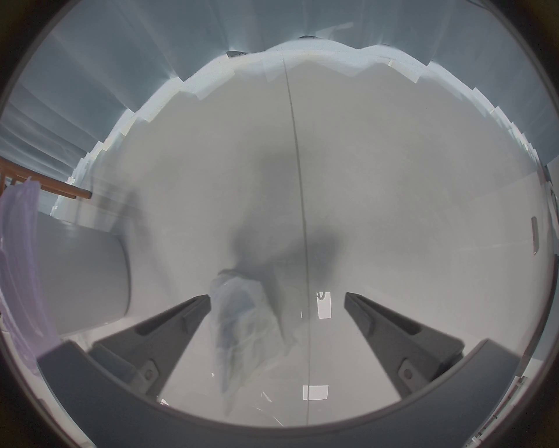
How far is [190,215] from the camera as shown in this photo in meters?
0.188

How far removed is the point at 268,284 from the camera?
0.524ft

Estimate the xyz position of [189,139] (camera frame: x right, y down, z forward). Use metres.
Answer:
(-0.158, -0.149, 0.220)

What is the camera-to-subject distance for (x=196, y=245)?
17.7cm

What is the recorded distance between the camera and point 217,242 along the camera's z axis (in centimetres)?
17.2

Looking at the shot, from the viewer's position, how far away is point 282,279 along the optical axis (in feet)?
0.515

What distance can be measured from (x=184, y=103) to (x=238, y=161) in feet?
0.847

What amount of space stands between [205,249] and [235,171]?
106 millimetres

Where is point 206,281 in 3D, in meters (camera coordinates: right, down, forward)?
(-0.088, 0.069, 0.165)

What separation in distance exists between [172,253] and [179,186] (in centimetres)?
10.1

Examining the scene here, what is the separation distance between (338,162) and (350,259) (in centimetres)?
11.1

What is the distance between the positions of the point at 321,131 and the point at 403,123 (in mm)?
111

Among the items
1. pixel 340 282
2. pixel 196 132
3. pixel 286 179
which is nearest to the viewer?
pixel 340 282

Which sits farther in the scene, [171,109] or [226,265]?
[171,109]

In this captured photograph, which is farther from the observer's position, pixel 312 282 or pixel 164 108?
pixel 164 108

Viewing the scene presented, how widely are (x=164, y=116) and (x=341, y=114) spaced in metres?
0.377

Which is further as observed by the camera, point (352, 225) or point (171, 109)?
point (171, 109)

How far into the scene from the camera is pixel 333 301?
5.62 inches

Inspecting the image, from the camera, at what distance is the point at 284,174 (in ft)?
0.566

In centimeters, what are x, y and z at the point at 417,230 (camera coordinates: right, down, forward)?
(14.9, 0.7, 12.6)

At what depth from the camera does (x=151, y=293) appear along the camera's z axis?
178mm

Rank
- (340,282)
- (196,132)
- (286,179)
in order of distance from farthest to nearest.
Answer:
(196,132)
(286,179)
(340,282)

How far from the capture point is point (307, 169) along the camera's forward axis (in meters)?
0.169
